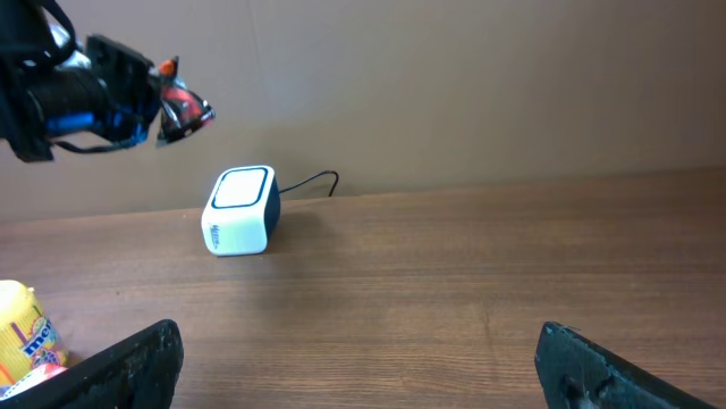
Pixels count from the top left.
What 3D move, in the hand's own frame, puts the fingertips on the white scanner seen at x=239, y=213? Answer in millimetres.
left 162 millimetres; down 144 millimetres; forward 367 millimetres
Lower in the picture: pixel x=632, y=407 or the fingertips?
pixel x=632, y=407
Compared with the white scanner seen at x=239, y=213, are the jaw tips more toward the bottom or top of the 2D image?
bottom
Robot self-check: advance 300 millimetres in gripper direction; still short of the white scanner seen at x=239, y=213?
yes
